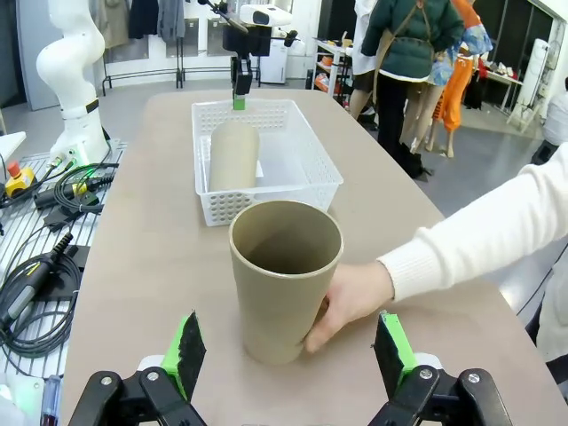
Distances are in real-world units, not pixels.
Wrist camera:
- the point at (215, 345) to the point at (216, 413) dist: 3.1 inches.
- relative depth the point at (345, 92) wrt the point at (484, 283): 94.3 inches.
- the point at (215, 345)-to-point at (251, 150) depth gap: 6.7 inches.
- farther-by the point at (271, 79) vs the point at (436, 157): 39.3 inches.
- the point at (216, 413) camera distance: 10.7 inches.
